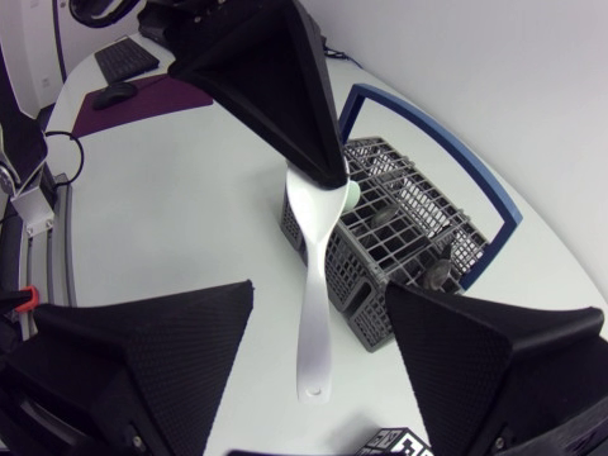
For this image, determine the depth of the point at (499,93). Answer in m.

0.521 meters

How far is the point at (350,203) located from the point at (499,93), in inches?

23.0 inches

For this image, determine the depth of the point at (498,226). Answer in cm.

47.7 centimeters

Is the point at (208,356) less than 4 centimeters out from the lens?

no

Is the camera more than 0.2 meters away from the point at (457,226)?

yes

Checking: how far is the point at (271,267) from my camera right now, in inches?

14.1 inches

